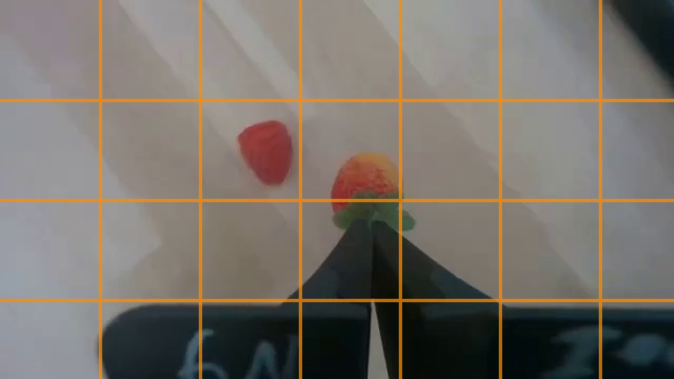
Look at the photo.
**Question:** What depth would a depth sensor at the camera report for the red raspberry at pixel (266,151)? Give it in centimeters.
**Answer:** approx. 14.2cm

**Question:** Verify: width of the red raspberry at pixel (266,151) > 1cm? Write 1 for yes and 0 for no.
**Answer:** 1

